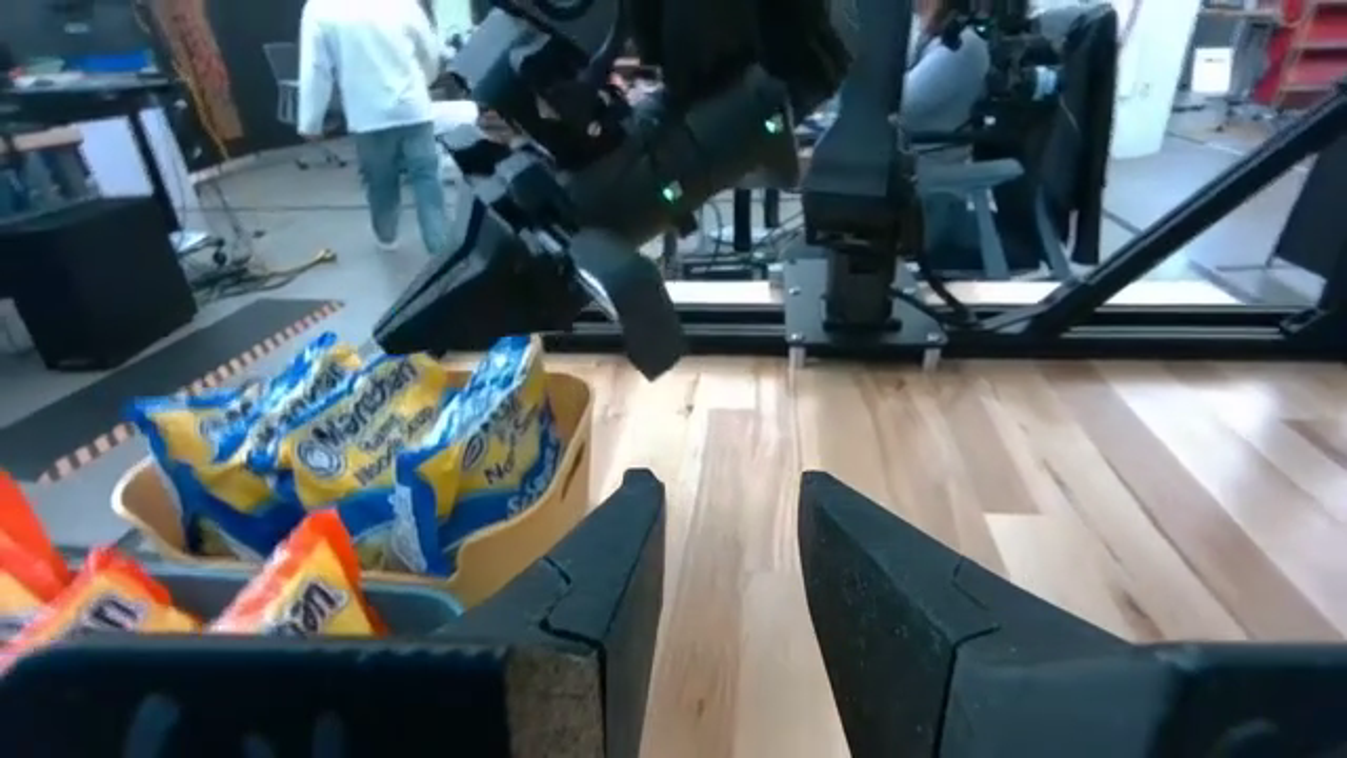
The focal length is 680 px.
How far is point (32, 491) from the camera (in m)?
1.98
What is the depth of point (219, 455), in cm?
29.0
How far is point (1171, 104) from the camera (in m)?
4.62
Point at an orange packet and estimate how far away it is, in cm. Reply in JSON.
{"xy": [302, 601], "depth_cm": 20.4}
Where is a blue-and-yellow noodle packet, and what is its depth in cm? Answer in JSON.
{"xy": [478, 470], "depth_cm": 27.9}
